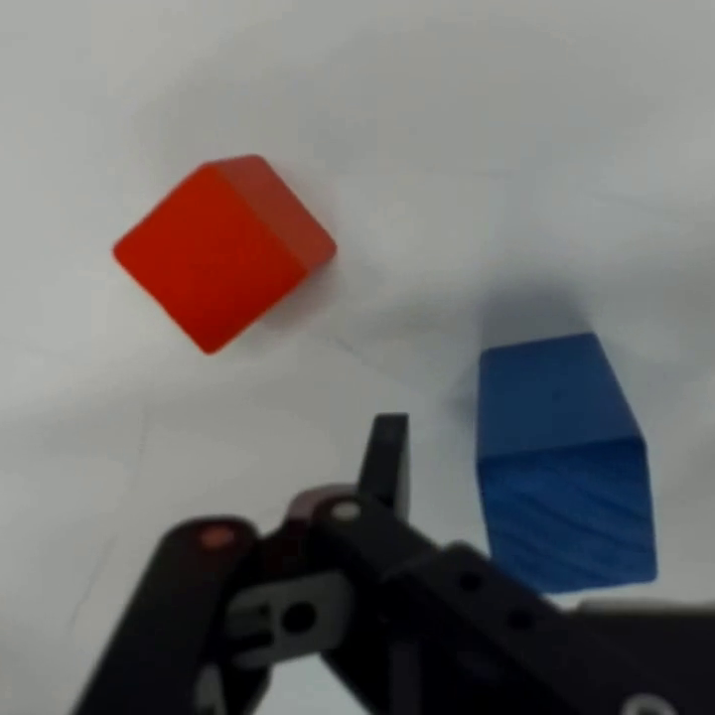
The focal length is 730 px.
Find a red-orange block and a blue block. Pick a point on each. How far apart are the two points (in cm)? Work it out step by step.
Red-orange block: pixel (217, 254), depth: about 14.2 cm
Blue block: pixel (566, 467), depth: about 12.3 cm
Offset in the image plane: about 7.6 cm
Depth offset = 14.2 - 12.3 = 1.9 cm
Total distance = sqrt(offset in the image plane^2 + depth offset^2) = sqrt(7.6^2 + 1.9^2) = 7.8 cm
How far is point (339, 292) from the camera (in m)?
0.18
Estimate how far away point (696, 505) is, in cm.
19.2
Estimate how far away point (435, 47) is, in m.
0.16
